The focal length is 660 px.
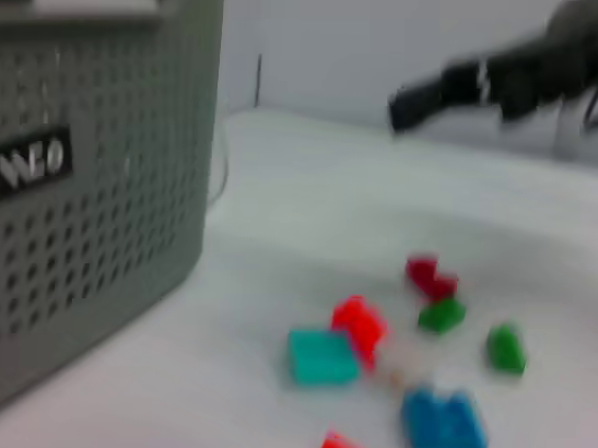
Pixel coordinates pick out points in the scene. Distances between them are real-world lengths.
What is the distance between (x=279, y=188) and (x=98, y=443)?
357 mm

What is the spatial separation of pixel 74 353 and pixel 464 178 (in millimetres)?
480

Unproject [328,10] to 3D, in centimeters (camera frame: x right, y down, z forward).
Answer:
(3.8, -27.8, 86.4)

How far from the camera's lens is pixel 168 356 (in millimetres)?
335

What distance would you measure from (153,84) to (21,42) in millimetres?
85

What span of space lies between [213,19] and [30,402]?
0.687 feet

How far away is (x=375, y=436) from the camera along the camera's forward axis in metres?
0.296

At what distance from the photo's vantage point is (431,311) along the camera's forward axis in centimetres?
38.8

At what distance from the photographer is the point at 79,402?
29.5cm

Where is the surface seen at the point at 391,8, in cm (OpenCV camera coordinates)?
(11.6, -27.1, 83.5)

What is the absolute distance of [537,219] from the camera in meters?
0.594

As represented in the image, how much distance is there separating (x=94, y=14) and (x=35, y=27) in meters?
0.027

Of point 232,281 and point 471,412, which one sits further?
point 232,281

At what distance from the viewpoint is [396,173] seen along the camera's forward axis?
685 millimetres

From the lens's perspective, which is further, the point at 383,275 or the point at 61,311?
the point at 383,275

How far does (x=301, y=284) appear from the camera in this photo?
1.398 ft

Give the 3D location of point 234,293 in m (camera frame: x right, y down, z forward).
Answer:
(-0.039, 0.042, 0.405)

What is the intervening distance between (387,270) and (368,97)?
0.467 metres

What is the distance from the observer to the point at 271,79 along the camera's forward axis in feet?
3.020

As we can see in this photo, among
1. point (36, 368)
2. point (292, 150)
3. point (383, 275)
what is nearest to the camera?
point (36, 368)

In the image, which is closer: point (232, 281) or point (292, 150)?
point (232, 281)

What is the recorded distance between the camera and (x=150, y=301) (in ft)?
1.193

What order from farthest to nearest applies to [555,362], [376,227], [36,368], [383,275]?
[376,227] > [383,275] > [555,362] > [36,368]
